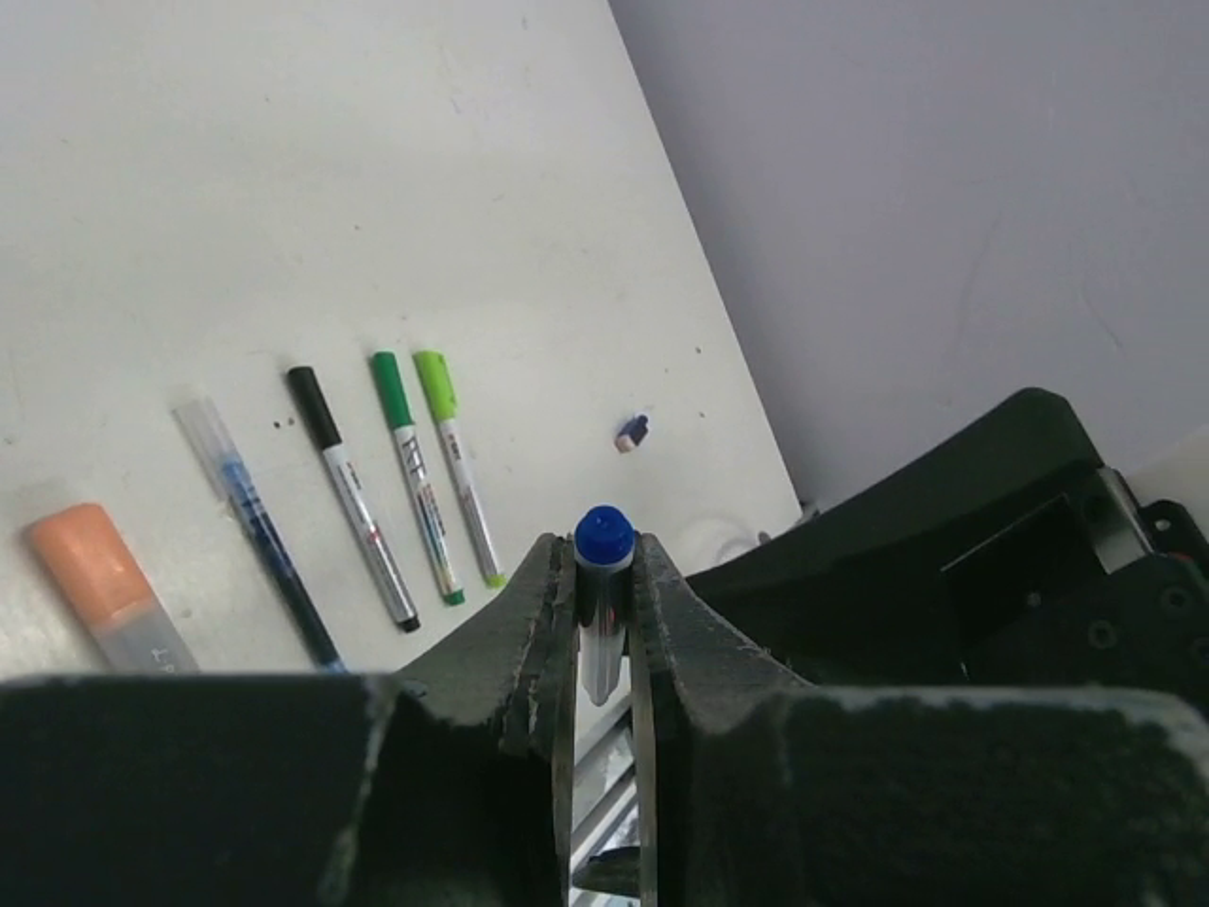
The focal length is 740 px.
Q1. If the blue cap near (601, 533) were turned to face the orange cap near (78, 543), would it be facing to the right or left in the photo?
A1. left

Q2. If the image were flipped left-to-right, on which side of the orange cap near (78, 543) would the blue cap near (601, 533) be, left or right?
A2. left

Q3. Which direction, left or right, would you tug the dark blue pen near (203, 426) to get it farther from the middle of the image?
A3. left

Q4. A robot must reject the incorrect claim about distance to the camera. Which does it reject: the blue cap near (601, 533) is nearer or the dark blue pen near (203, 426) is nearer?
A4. the dark blue pen is nearer

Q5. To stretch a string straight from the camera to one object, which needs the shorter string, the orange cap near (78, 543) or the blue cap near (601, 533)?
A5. the blue cap

